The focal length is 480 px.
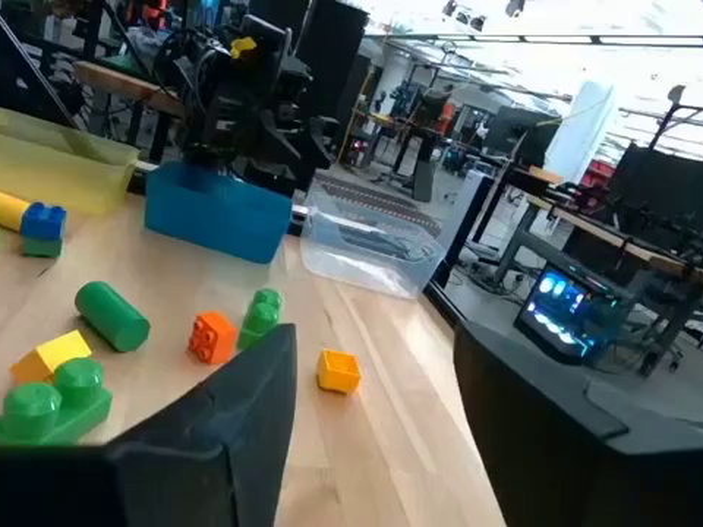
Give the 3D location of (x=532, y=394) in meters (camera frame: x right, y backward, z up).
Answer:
(0.028, -0.076, -0.021)

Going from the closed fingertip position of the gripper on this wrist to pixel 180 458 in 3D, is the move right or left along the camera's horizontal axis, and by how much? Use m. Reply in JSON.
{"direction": "left", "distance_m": 0.021}

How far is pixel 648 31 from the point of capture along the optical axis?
434.3 cm

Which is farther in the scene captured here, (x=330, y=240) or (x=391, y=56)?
(x=391, y=56)

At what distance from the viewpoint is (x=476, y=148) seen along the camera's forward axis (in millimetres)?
4933

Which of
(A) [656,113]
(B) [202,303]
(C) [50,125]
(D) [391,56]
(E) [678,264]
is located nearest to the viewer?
(B) [202,303]

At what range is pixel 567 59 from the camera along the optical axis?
15.386ft

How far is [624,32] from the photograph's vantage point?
174.59 inches

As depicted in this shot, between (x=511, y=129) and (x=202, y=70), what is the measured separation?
4320mm

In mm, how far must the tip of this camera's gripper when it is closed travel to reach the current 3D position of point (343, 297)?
503

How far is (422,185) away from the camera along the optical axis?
5.09m

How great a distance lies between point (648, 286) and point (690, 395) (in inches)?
34.33

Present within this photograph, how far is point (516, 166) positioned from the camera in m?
4.41

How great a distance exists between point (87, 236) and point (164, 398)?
0.888 ft

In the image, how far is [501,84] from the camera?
491.5cm

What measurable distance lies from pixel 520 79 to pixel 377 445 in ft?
17.04

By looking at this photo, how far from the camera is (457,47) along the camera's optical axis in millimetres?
4928

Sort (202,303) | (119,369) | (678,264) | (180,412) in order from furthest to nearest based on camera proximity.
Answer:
(678,264), (202,303), (119,369), (180,412)

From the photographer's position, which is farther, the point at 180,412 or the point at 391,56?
the point at 391,56

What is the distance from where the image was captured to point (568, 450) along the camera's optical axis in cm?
6.8

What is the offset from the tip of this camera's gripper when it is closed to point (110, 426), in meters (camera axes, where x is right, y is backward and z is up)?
(-0.154, -0.176, -0.083)

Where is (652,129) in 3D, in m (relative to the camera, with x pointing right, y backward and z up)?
(2.694, -4.390, 1.202)

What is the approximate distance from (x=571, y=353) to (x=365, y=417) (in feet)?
10.90

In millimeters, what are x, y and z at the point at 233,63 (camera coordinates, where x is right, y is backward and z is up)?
(-149, -591, 252)

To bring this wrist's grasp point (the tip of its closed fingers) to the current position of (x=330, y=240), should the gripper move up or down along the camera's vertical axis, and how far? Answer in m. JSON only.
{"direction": "up", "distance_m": 0.049}

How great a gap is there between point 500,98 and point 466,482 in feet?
16.79

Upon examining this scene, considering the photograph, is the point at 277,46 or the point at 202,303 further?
the point at 277,46
